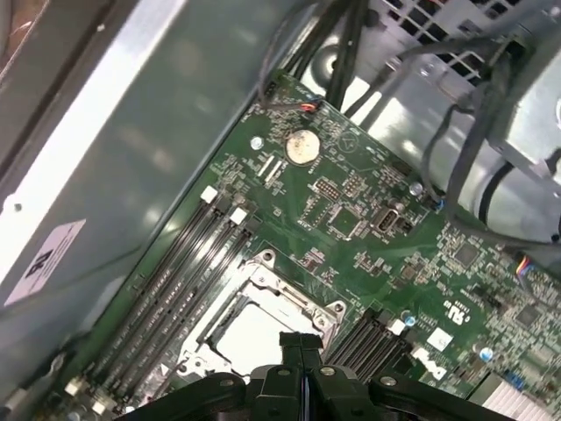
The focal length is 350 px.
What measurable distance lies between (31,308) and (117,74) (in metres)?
0.103

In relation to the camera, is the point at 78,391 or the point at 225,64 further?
the point at 78,391

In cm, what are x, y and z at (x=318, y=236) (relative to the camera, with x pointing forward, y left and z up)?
(21.9, -2.4, -1.4)

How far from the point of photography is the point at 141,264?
221mm

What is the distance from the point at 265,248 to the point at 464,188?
0.136 metres

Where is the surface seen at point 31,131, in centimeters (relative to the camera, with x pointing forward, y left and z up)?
(6.4, 4.7, 1.6)

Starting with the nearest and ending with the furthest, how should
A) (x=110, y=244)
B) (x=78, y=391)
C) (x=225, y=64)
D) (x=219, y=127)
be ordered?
1. (x=225, y=64)
2. (x=110, y=244)
3. (x=219, y=127)
4. (x=78, y=391)

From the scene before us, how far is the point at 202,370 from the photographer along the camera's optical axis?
22.4 cm

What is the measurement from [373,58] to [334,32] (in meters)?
0.030

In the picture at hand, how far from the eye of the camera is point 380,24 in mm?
217

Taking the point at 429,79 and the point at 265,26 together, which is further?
the point at 429,79

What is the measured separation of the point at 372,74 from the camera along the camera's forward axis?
22.2cm

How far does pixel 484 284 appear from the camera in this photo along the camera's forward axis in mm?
222

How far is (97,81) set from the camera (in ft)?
0.209

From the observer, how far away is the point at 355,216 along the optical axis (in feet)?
0.712

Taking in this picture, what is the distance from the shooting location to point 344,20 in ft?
0.705

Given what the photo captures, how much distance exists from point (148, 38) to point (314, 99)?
13.9 cm
